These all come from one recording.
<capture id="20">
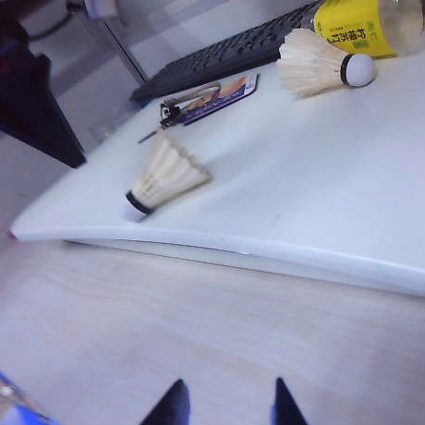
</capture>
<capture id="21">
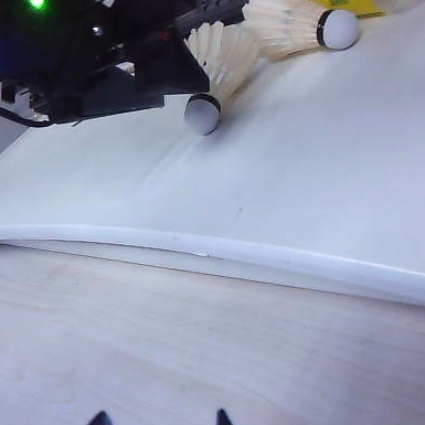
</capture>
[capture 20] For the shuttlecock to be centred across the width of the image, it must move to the left.
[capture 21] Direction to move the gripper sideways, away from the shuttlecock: left.
